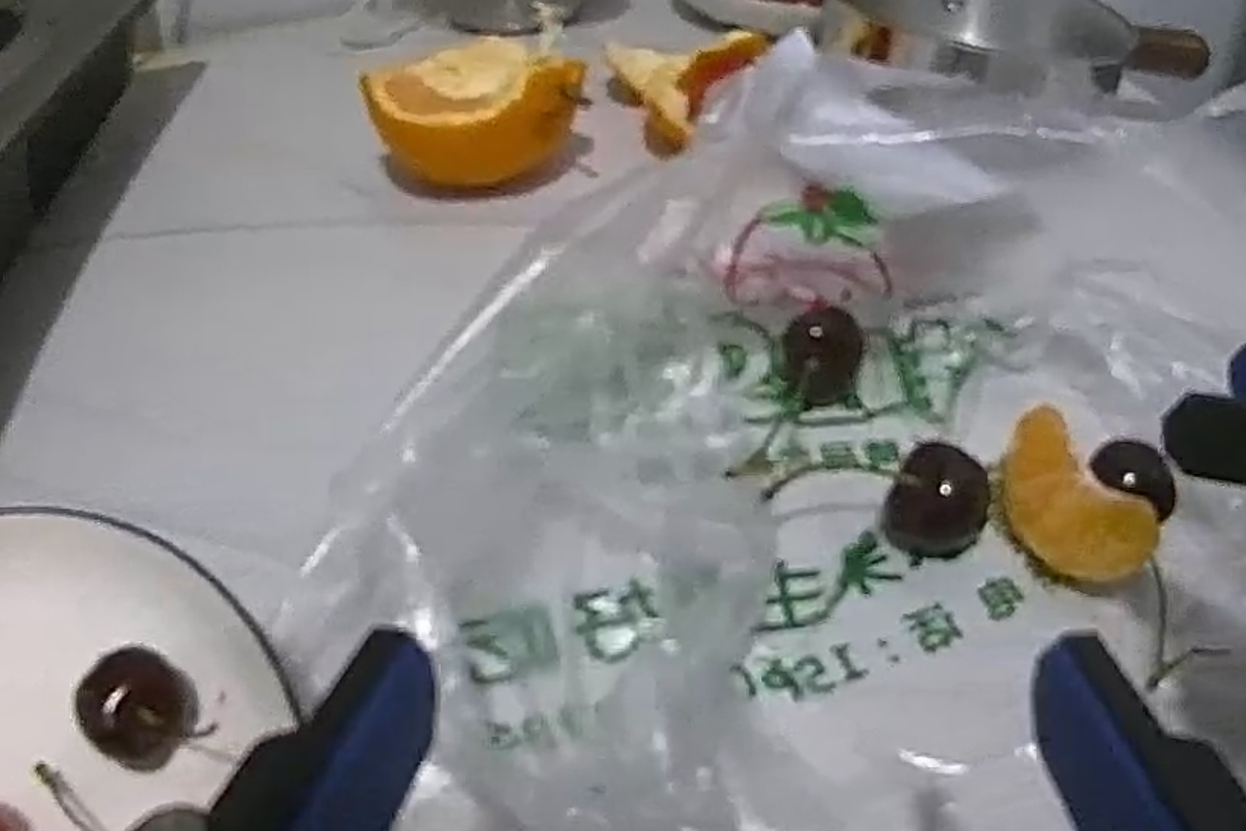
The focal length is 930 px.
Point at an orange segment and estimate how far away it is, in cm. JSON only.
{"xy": [1091, 530], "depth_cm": 22.7}
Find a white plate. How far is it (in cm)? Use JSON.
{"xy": [52, 600], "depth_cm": 18.2}
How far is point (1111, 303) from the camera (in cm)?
28.4
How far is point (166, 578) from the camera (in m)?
0.179
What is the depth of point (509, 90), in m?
0.336
